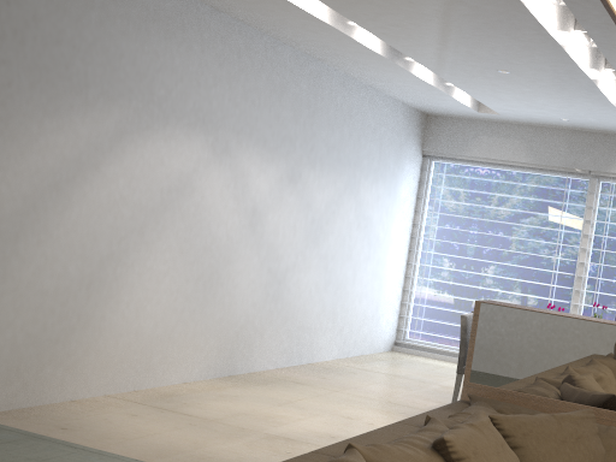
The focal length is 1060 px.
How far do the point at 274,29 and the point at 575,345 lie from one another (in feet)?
13.3

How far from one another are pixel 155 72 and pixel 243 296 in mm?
2090

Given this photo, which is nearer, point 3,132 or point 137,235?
point 3,132

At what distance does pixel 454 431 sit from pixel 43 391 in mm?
3453

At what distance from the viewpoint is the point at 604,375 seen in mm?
3951

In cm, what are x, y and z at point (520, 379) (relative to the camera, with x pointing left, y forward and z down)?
(-82, 408, 57)

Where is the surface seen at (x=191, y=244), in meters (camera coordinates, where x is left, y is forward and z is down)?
(0.77, 7.15, 0.09)

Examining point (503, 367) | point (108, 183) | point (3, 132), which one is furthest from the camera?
point (108, 183)

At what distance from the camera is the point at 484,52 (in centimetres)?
701

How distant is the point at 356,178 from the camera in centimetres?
959

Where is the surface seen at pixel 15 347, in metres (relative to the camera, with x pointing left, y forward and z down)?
(1.53, 5.67, 0.61)

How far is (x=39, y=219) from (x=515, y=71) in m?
3.63

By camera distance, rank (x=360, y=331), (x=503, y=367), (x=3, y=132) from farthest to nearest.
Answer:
(x=360, y=331), (x=3, y=132), (x=503, y=367)

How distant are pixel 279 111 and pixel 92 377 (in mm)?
2665

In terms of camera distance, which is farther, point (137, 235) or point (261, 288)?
point (261, 288)

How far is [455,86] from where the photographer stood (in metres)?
8.74

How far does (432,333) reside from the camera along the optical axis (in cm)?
1112

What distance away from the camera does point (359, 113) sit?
943 cm

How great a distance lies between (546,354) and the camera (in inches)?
159

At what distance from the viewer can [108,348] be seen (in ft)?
21.2

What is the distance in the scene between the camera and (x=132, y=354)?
22.0 feet

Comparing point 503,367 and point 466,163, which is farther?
point 466,163

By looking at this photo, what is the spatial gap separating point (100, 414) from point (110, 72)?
75.1 inches
